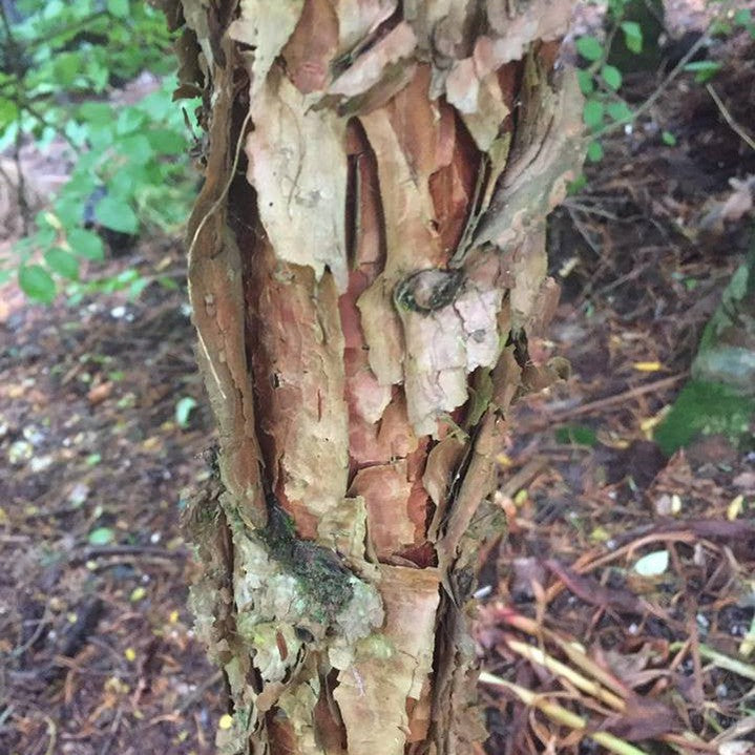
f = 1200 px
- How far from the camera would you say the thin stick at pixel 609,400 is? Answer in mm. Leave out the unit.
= 1689
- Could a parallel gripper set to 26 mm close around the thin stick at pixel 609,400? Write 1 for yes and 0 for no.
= 1
